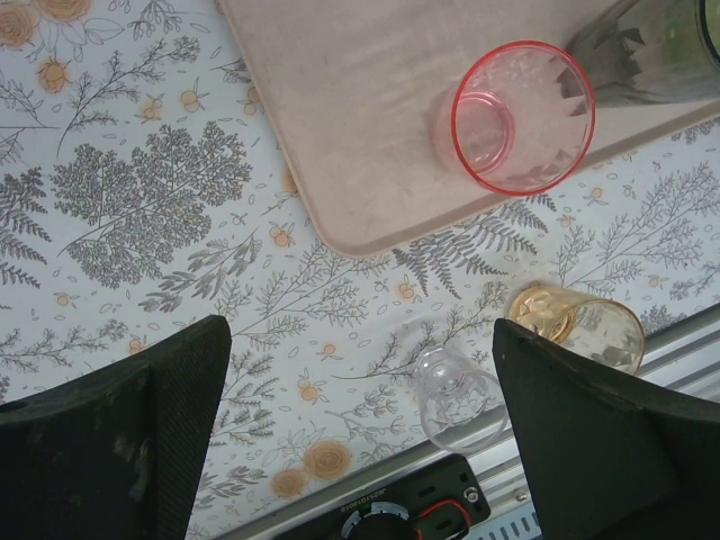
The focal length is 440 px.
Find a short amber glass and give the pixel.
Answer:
[579,333]

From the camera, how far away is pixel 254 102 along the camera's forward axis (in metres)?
0.319

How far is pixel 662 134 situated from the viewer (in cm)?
34.8

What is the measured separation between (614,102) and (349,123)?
18.3cm

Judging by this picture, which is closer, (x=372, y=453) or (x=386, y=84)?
(x=386, y=84)

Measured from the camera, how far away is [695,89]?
22.5cm

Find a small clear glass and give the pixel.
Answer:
[456,396]

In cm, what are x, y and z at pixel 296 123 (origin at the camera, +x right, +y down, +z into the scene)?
(-4.3, -10.8, 32.2)

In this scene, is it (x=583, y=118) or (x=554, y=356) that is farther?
(x=583, y=118)

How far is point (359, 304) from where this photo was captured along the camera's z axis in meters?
0.358

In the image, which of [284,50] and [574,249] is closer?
[284,50]

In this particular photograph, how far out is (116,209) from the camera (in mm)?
327

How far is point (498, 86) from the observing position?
1.070ft

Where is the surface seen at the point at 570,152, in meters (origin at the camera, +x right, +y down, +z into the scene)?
(0.130, -0.072, 0.264)

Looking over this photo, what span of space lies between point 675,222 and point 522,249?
0.133 meters

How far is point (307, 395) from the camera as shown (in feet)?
1.216

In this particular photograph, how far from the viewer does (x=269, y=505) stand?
39.0 cm

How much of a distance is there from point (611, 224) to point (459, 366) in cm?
17.1

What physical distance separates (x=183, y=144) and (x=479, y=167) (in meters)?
0.221
